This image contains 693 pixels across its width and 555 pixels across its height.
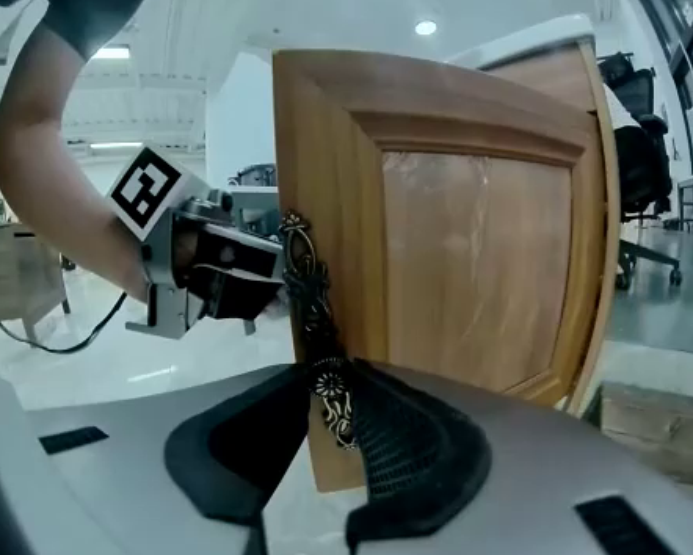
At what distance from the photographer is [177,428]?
0.177 ft

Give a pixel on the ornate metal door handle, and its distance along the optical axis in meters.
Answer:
(304, 281), 0.107 meters

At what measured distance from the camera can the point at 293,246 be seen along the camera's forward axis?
10.5 cm

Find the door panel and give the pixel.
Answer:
(477,242)

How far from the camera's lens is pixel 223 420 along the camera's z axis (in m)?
0.061

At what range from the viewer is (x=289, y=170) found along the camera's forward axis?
10.0 centimetres

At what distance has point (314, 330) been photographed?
0.361ft

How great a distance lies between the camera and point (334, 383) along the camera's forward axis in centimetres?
11.0
